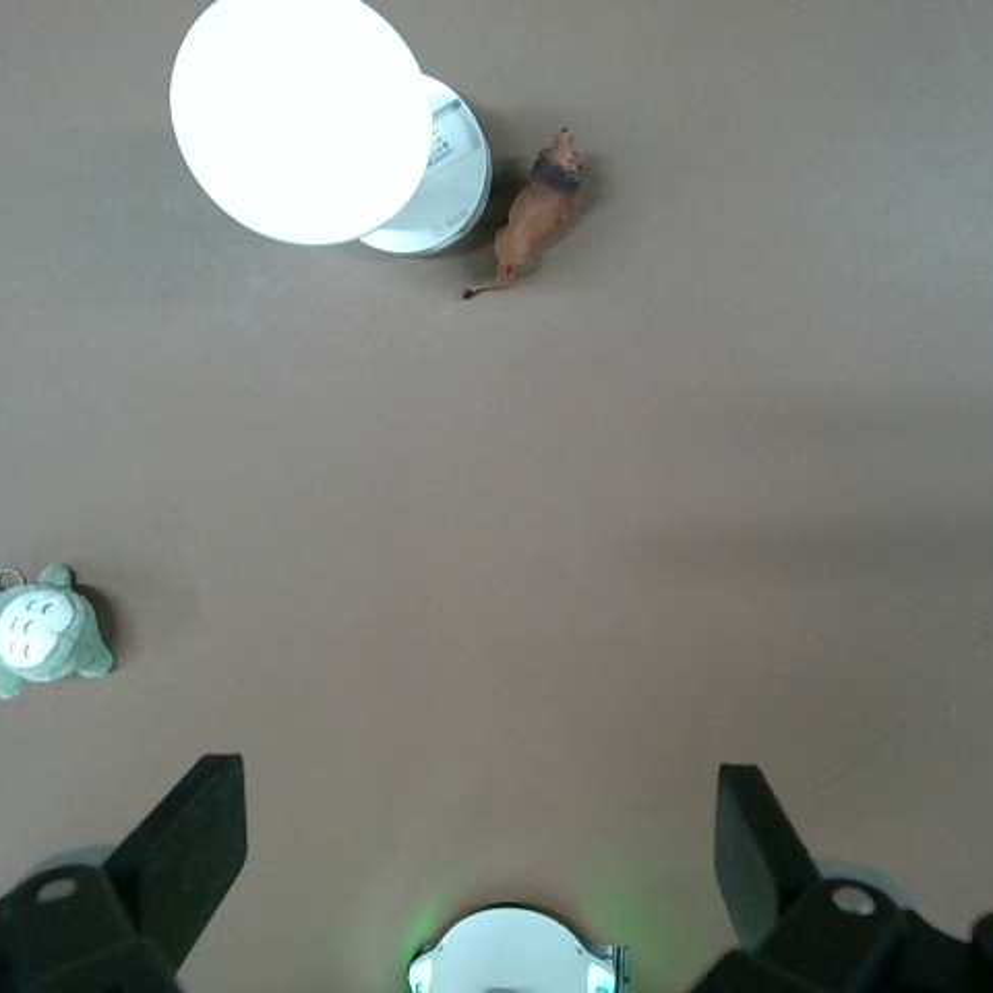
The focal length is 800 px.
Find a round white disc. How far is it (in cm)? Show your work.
Position in the image: (298, 114)
Edges: (172, 123), (431, 123)
Apparent size = 431 - 172 = 259 px
Actual size ≈ 11.5 cm
Depth = focal length · actual size / apparent size = 800 · 11.5 / 259 = 35.5 cm
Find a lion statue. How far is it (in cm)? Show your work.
Position in the image: (530, 214)
Edges: (498, 289), (574, 147)
Apparent size = √((574 - 498)² + (289 - 147)²) = 161 px
Actual size ≈ 11.3 cm
Depth = focal length · actual size / apparent size = 800 · 11.3 / 161 = 56.1 cm
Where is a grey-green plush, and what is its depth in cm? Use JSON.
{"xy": [36, 632], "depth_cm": 61.4}
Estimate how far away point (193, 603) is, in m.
0.667
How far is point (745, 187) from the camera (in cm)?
57.2
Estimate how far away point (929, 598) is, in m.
0.640
